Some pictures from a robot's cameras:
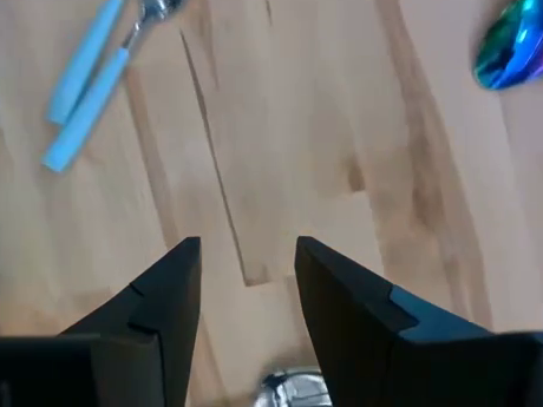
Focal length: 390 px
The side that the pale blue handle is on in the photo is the left.
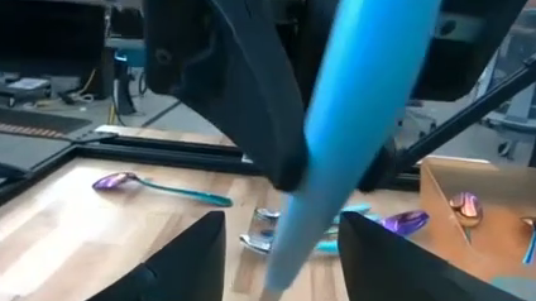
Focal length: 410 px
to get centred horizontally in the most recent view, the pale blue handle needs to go left.
